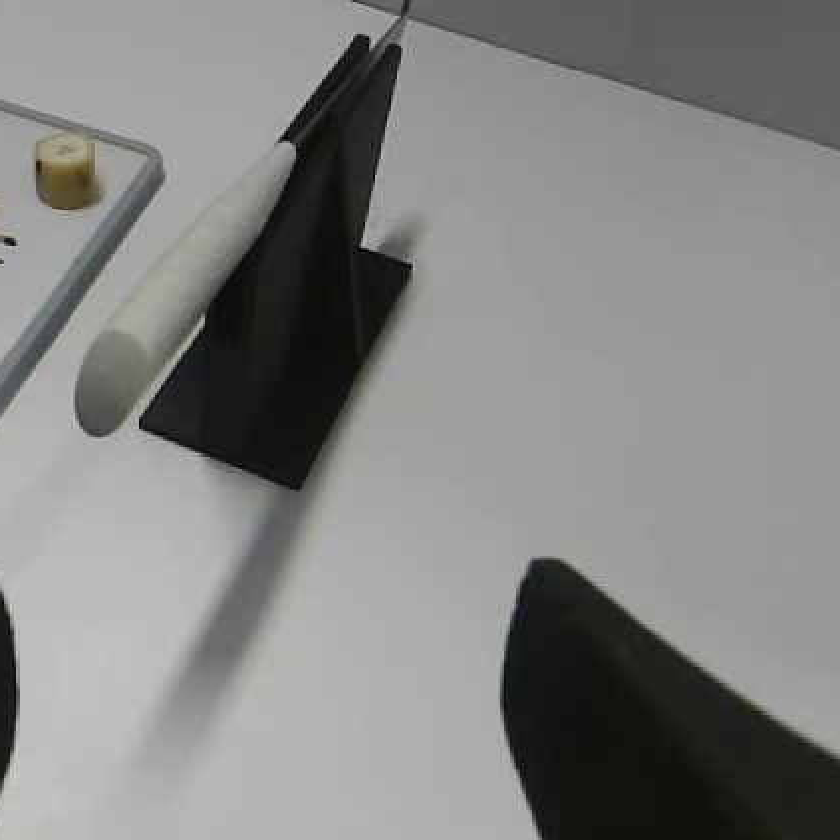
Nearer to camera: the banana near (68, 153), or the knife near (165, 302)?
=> the knife
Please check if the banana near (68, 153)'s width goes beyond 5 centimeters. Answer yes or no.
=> no
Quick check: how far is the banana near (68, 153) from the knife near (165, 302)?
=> 25.4 centimeters
